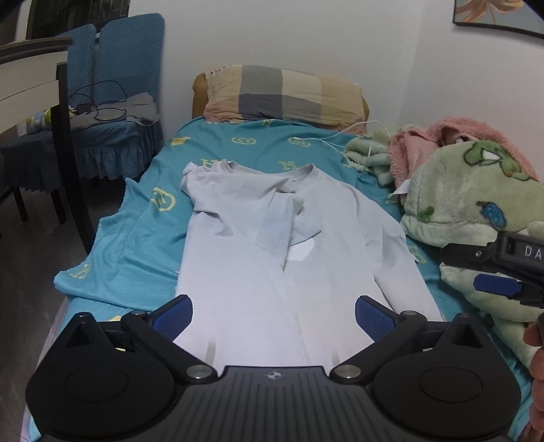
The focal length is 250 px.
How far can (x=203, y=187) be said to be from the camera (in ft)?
1.300

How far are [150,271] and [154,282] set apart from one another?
21 mm

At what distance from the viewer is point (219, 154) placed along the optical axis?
0.606m

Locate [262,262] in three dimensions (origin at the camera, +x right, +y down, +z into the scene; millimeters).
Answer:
(-15, 32, 314)

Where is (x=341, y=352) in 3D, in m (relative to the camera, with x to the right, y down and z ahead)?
(0.068, 0.115, 0.230)

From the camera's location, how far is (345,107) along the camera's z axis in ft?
3.205

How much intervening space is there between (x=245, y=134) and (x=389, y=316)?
788 millimetres

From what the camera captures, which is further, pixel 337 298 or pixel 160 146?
pixel 160 146

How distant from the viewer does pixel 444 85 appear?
83.8cm

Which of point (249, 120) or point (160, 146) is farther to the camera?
point (160, 146)

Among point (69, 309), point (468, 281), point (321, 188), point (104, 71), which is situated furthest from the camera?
point (104, 71)

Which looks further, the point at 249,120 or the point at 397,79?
the point at 397,79

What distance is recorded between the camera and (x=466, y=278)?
0.321 m

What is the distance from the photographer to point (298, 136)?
822mm

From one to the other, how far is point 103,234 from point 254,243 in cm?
26.6

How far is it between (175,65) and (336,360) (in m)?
1.342

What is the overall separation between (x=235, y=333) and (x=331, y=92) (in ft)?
3.507

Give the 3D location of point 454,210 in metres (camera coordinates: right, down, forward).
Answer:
(0.336, -0.050, 0.387)

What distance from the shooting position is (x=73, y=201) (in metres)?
0.641

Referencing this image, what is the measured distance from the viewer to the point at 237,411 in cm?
4.6

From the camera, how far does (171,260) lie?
0.310m

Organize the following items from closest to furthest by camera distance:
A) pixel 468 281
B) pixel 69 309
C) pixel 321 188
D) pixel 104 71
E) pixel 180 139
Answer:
pixel 69 309 < pixel 468 281 < pixel 321 188 < pixel 180 139 < pixel 104 71

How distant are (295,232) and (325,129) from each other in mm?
741
